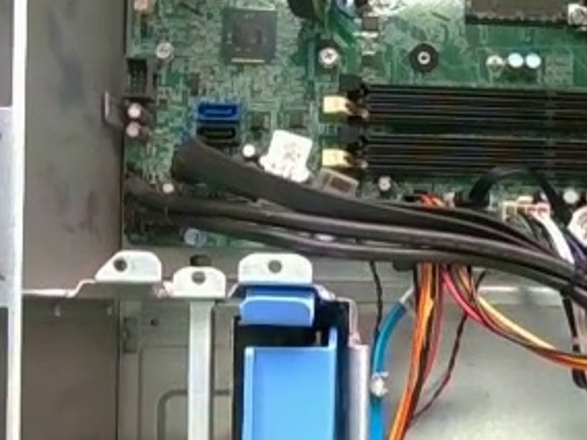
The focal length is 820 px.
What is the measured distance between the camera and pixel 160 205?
299 millimetres

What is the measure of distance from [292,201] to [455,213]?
0.184ft

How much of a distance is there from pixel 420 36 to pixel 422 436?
6.72 inches

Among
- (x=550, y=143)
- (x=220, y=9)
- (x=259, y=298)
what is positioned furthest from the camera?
(x=220, y=9)

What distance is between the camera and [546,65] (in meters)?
0.339

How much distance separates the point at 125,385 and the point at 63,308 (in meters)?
0.073

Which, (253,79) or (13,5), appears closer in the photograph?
(13,5)

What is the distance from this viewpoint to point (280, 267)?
0.198m

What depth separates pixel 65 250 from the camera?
284 millimetres

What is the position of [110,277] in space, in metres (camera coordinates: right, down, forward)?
(-0.042, 0.014, 0.200)

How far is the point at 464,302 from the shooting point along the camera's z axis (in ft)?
0.891

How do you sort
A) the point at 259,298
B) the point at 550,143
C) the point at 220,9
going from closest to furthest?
the point at 259,298 → the point at 550,143 → the point at 220,9

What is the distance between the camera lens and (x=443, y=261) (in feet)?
0.890

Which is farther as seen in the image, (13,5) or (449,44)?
(449,44)

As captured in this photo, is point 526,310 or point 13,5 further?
point 526,310

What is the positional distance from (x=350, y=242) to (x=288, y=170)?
40mm

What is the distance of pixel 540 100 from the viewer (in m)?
0.335

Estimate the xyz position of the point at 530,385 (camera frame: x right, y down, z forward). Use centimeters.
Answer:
(10.4, 7.2, 34.5)

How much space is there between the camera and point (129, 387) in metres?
0.354

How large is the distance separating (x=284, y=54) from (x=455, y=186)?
0.293 ft

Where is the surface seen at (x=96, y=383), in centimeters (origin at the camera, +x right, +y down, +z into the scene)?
(-7.6, 6.4, 32.7)

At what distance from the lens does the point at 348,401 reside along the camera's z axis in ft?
0.677

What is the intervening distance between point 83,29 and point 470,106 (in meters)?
0.149
